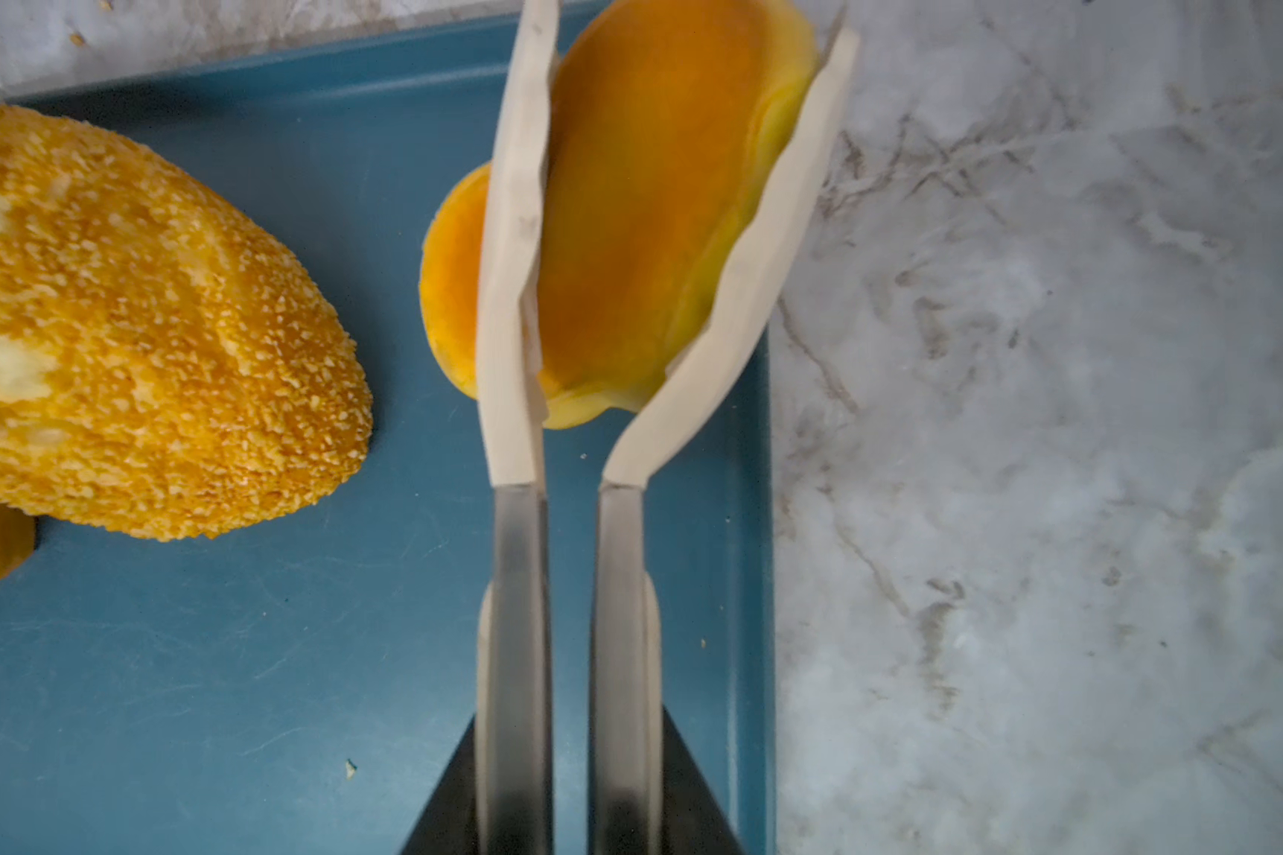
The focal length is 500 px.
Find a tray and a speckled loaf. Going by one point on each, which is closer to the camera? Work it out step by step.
Tray: pixel (187, 715), depth ~ 17.0 cm
Speckled loaf: pixel (112, 358), depth ~ 11.4 cm
Compare the depths: 11.4 < 17.0
Closer: speckled loaf
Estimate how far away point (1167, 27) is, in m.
0.125
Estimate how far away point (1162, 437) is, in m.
0.128
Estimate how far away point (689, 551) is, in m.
0.143
